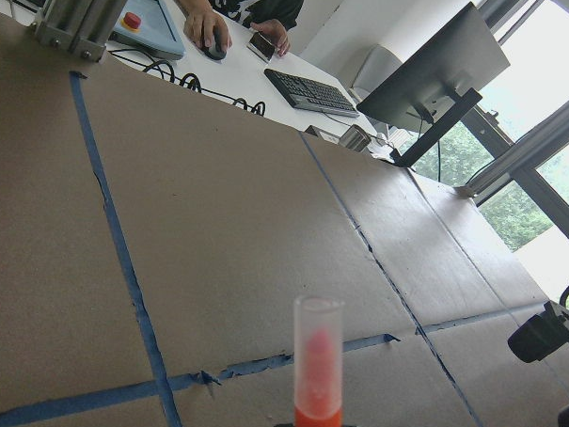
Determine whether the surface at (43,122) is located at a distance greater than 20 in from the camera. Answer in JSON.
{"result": false}

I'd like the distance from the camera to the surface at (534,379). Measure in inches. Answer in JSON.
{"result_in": 28.9}

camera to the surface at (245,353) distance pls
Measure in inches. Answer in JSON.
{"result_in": 14.3}

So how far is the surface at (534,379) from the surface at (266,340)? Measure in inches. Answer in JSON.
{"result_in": 23.0}

